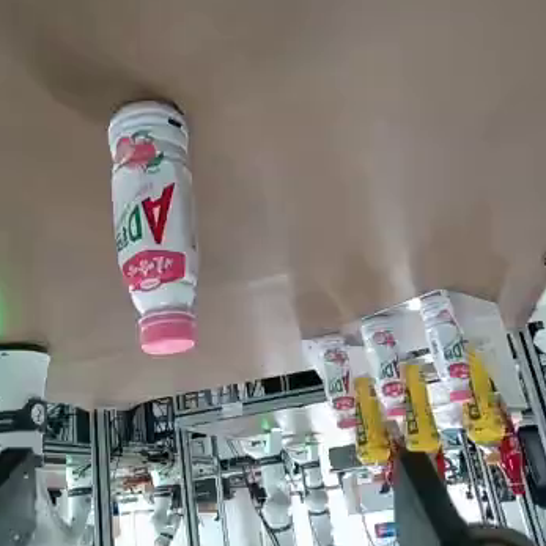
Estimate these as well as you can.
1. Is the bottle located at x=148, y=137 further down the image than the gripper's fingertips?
No.
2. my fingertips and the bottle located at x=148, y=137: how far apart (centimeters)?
Distance is 36.5 centimeters.
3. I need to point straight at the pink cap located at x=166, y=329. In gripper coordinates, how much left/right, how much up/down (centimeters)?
Move the gripper 5.8 centimeters left and 3.6 centimeters down.
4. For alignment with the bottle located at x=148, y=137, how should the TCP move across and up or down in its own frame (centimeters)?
To center the bottle located at x=148, y=137 on the tool axis, the gripper moves 7.8 centimeters left and 10.5 centimeters up.
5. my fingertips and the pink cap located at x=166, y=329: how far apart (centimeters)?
Distance is 29.1 centimeters.
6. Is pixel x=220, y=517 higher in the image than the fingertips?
No.
